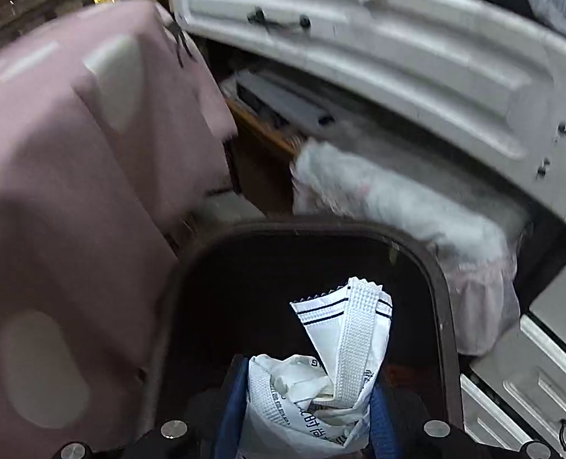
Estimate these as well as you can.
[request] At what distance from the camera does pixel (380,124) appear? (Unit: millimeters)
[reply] 541
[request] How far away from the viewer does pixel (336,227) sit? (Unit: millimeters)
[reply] 289
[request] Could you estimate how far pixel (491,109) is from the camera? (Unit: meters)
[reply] 0.253
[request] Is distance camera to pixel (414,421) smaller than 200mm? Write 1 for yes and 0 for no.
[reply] 1
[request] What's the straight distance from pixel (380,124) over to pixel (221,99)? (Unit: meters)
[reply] 0.284
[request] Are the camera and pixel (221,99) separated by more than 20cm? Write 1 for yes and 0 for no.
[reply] 1
